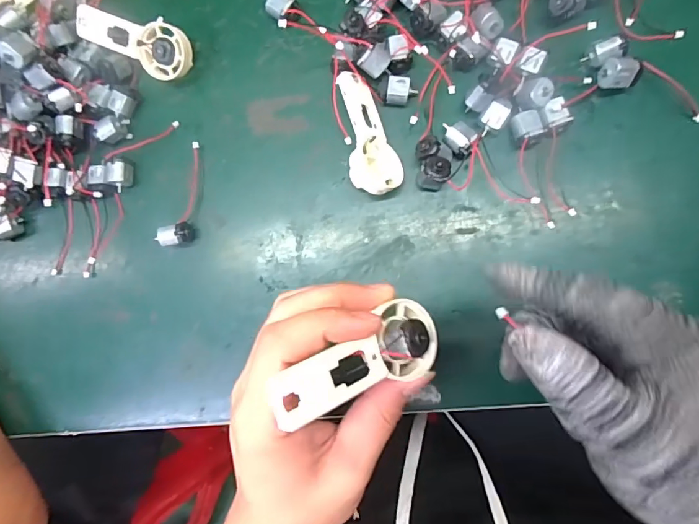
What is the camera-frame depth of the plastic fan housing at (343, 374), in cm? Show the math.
Edges: (269, 396), (436, 326)
Physical size across the line of sight ≈ 8.5 cm
Size in pixels = sqrt((436 - 269)^2 + (396 - 326)^2) = 181 px
Focal length ≈ 440 px
Distance = focal length * physical size / size in pixels = 440 * 8.5 / 181 = 20.7 cm
